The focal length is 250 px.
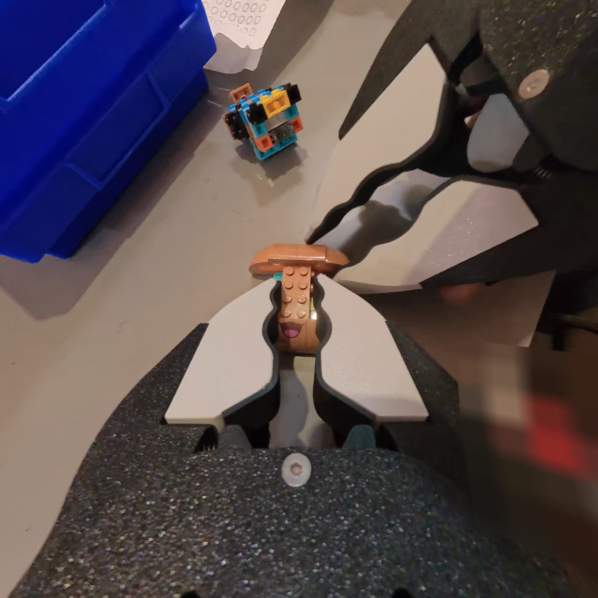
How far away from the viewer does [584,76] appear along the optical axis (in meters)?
0.06

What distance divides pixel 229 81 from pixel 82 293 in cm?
21.2

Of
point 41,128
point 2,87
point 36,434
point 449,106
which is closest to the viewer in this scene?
point 449,106

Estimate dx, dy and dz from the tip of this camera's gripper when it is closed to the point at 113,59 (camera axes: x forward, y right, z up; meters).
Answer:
(0.000, -0.106, 0.128)

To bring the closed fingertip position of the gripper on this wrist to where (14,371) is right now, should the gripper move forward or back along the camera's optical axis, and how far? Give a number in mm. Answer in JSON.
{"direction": "forward", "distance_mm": 23}

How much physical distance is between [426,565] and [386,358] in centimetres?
4.7

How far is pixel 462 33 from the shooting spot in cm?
7.6

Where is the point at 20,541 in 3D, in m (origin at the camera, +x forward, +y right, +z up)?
(0.137, -0.152, -0.132)

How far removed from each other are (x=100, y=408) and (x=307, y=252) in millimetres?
156

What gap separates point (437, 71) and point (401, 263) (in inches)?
2.53

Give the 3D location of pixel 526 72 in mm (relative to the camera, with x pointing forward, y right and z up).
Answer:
(67, 61, 61)

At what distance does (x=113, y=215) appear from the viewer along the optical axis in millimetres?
194

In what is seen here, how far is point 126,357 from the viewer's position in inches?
6.28

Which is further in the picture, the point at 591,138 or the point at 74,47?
the point at 74,47

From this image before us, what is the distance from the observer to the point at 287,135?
0.548 ft

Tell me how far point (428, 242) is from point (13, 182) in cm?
21.2

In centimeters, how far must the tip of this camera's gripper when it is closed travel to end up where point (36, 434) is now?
18.4

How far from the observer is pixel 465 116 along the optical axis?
100mm

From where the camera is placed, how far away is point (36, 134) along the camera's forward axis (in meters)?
0.13

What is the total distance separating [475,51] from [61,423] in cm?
26.4

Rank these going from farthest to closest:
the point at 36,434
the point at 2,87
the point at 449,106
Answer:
the point at 36,434
the point at 2,87
the point at 449,106

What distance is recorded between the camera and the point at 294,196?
17.7cm

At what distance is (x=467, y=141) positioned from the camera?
10.8 cm

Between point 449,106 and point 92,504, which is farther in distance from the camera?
point 449,106

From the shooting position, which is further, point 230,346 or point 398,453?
point 230,346

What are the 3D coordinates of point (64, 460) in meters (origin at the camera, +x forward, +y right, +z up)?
(0.146, -0.136, -0.094)

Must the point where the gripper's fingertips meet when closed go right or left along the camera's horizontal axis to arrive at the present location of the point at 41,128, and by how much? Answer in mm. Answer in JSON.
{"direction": "left", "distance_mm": 134}
